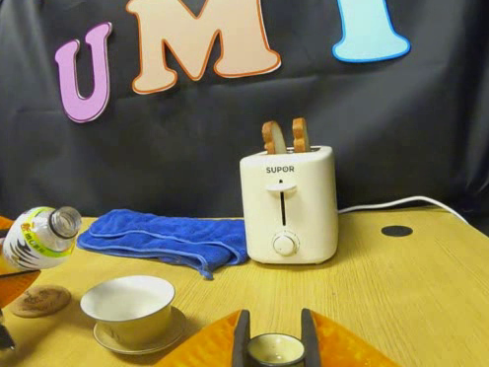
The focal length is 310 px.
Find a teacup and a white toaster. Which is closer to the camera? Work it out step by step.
Teacup: at (124, 301), depth ≈ 24.6 cm
White toaster: at (287, 181), depth ≈ 40.3 cm
Compare the depths: 24.6 < 40.3
Closer to the camera: teacup
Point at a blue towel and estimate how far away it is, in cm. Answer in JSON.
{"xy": [190, 242], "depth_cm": 47.2}
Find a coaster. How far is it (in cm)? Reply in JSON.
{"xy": [173, 333], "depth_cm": 24.2}
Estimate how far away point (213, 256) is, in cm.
43.2
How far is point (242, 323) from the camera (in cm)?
12.5
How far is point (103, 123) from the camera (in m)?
0.794
